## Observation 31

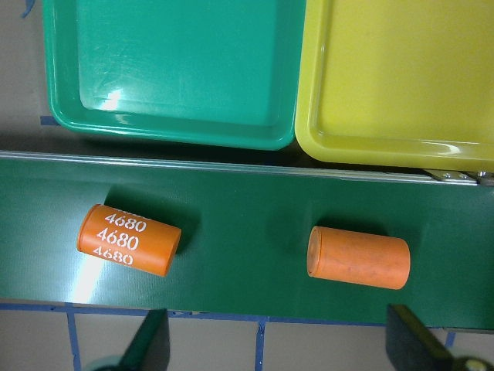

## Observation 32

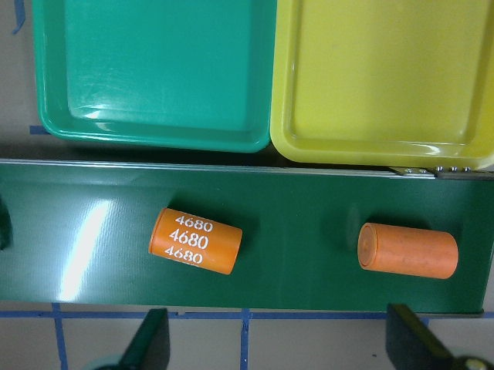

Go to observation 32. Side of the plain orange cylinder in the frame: right.
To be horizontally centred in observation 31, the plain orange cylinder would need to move left.
